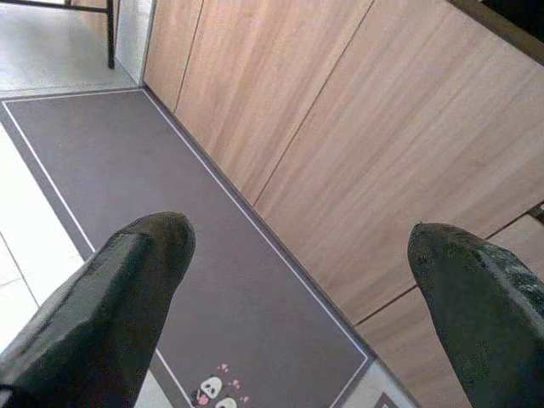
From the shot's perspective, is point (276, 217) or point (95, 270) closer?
point (95, 270)

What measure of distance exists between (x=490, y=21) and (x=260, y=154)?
0.628m

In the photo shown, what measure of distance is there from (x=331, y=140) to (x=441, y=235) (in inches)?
30.77

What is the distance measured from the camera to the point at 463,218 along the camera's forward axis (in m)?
0.694

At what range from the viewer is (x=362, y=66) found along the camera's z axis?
72.8cm

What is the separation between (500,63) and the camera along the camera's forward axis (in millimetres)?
567

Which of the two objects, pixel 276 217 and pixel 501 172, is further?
pixel 276 217

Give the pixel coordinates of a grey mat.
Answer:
[225, 280]

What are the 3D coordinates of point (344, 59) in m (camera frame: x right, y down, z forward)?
(0.157, -0.308, 0.750)

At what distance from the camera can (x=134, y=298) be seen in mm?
67

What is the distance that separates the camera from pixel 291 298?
99.3 cm

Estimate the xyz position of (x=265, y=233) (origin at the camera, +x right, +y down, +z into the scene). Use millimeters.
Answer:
(-23, 105, 1105)

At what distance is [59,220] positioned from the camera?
0.865m

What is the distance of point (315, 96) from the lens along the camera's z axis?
2.728 feet

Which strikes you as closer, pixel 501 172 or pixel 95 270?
pixel 95 270

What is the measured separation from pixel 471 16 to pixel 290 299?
2.561 ft

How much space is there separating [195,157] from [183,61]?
0.312m

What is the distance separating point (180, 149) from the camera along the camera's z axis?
1.169 m
